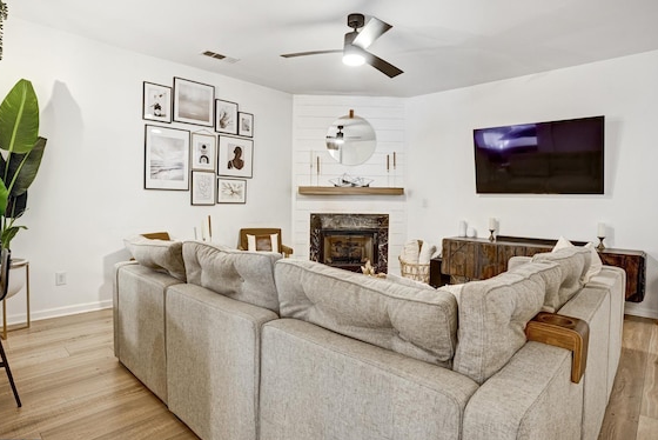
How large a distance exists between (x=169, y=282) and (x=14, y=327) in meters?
2.25

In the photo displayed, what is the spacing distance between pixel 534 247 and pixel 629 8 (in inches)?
87.5

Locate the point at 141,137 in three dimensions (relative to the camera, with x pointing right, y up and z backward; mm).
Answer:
(-1983, 881, -4111)

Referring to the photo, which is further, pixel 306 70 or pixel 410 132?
pixel 410 132

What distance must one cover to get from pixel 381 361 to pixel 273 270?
64 cm

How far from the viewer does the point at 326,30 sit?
3.38 meters

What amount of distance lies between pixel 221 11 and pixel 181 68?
1.52m

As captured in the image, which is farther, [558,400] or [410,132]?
[410,132]

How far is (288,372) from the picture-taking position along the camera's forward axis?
1335mm

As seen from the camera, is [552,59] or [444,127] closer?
[552,59]

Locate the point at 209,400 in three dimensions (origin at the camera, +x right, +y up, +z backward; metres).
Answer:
(-0.51, -0.78, -1.68)

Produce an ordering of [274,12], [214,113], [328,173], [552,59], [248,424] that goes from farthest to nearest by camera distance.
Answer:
[328,173]
[214,113]
[552,59]
[274,12]
[248,424]

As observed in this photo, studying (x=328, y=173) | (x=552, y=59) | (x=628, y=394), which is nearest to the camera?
(x=628, y=394)

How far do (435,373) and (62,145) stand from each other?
392cm

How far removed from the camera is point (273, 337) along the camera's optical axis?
55.1 inches

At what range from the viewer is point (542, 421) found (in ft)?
2.92

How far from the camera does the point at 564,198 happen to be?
4254 millimetres

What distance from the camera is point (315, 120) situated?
18.2ft

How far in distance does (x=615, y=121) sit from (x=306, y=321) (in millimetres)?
4181

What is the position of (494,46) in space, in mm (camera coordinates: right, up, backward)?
(1605, 1685, -3633)

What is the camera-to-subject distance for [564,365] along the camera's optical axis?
3.58 feet

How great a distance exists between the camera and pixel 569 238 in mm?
4229

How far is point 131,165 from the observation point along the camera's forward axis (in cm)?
405
